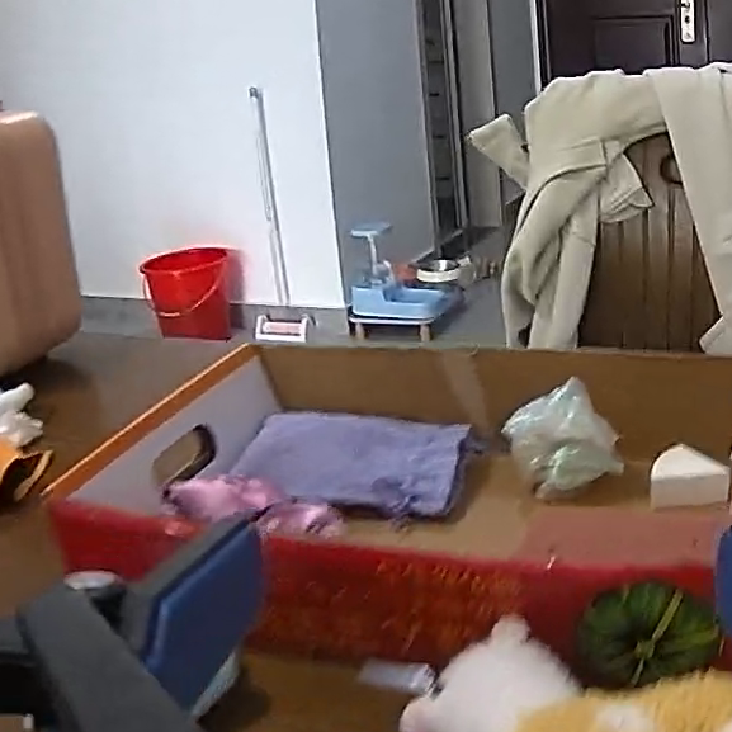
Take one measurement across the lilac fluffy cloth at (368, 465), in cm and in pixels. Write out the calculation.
Real span ≈ 12.7 cm
Endpoints: (243, 453), (460, 474)
Span in pixels = √((460 - 243)² + (474 - 453)²) = 218 px
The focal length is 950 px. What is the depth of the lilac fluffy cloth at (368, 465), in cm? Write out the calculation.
Depth = focal length · real span / span in pixels = 950 · 12.7 / 218 = 55.3 cm
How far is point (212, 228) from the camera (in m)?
3.186
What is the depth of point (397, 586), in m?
0.364
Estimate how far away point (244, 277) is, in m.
3.207
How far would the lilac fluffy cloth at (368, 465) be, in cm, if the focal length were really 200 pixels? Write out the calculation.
Depth = focal length · real span / span in pixels = 200 · 12.7 / 218 = 11.7 cm
